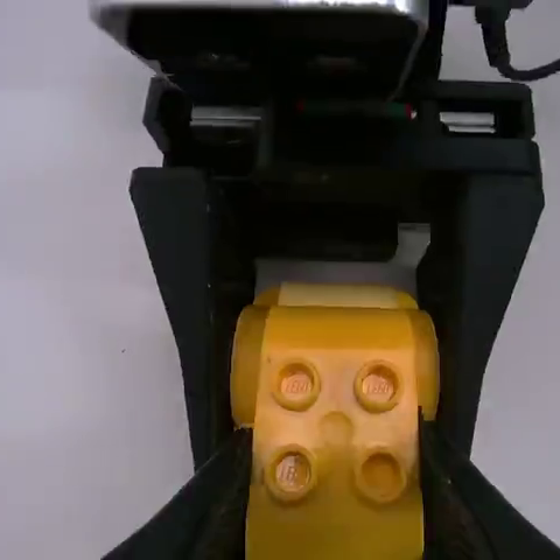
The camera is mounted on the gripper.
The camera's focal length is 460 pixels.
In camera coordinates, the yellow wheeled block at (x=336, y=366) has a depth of 9.4 cm.
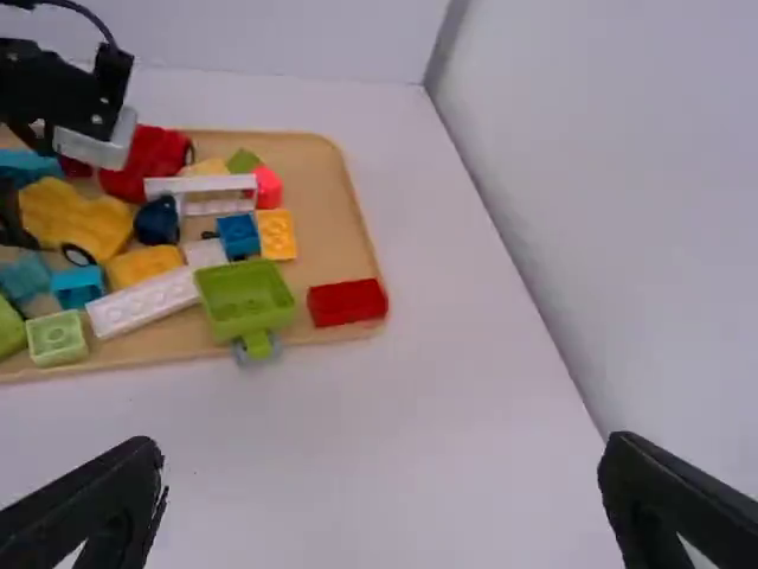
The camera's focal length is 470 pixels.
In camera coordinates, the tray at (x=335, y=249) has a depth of 46.7 cm.
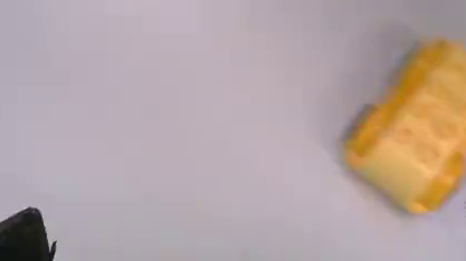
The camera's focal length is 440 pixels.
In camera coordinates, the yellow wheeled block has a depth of 22.1 cm.
